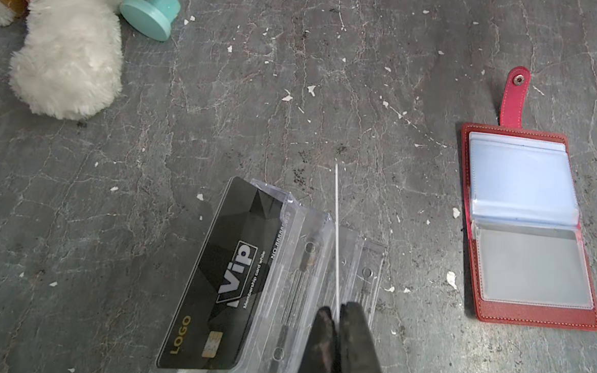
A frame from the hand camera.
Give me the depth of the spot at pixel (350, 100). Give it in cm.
31.9

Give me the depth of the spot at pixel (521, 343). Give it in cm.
26.7

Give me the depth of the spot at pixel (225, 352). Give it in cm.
20.0

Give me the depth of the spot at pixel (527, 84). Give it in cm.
29.5

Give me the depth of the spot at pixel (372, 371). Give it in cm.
7.4

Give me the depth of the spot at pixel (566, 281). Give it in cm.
26.8

